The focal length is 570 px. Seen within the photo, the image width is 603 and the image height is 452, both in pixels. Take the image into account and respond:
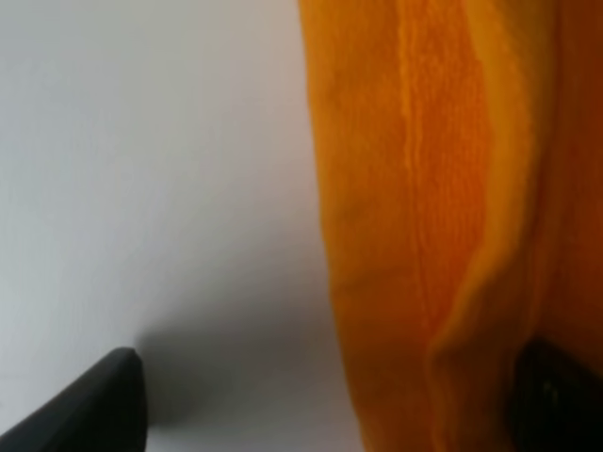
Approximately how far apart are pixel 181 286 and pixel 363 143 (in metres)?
0.043

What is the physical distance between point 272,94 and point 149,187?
29mm

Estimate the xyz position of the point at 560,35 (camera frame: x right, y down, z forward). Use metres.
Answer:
(0.043, -0.031, 0.096)

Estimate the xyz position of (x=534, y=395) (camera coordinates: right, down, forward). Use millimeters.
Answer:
(40, 30, 100)

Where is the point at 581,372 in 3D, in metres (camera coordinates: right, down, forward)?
(0.045, 0.024, 0.093)

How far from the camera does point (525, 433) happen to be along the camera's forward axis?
10.4 cm

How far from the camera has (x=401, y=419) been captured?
4.38 inches

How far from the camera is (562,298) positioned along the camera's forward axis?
106 mm

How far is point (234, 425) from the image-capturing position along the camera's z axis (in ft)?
0.368

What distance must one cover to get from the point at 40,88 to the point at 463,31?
0.075 meters

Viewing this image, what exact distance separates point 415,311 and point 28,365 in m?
0.072

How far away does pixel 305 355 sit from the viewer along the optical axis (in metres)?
0.111

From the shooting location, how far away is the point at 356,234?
10.6cm

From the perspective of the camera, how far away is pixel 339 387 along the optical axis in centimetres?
11.3

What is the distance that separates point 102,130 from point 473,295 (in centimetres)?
7.3

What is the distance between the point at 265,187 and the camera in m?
0.108

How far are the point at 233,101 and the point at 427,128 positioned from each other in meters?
0.036

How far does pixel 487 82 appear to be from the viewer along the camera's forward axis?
0.099 metres
